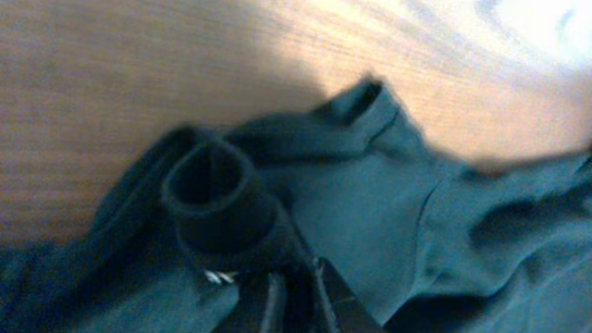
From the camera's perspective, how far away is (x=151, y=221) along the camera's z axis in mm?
109

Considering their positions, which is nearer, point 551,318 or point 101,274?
point 101,274

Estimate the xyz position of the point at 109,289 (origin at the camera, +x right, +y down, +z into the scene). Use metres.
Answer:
(-0.065, 0.043, 0.103)

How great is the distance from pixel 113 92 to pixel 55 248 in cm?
5.4

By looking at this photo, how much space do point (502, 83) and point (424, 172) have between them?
0.12 metres

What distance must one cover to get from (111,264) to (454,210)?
203 mm

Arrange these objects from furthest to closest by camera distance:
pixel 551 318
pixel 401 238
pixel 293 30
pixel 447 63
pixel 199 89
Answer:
pixel 551 318 → pixel 447 63 → pixel 401 238 → pixel 293 30 → pixel 199 89

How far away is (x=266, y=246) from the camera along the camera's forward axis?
91 millimetres

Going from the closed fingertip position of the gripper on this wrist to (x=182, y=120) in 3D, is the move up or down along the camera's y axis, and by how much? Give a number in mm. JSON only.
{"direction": "up", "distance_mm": 52}

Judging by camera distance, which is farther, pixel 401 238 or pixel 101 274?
pixel 401 238

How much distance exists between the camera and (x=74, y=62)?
97 mm

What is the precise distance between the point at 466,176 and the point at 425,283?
84mm

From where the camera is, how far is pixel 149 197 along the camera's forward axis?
0.355ft

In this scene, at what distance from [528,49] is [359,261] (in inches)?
9.93

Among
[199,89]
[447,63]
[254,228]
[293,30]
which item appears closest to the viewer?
[254,228]

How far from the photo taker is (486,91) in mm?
228

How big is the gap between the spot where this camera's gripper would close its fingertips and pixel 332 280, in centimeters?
2.2

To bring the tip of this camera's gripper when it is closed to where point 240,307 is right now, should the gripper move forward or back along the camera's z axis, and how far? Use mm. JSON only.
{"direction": "back", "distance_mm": 32}

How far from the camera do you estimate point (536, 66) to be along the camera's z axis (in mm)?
271

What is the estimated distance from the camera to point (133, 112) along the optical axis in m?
0.11

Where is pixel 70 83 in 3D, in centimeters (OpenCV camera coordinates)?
(-7.4, -2.7, 9.7)

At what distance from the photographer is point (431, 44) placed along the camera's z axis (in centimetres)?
19.2

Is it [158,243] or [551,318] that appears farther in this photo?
[551,318]

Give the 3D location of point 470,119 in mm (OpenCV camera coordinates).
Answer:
(126, -35, 218)

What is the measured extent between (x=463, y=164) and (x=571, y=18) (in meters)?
0.24

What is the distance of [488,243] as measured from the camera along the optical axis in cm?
22.1

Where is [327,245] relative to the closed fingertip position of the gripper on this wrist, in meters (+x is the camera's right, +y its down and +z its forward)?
(0.015, 0.005, 0.054)
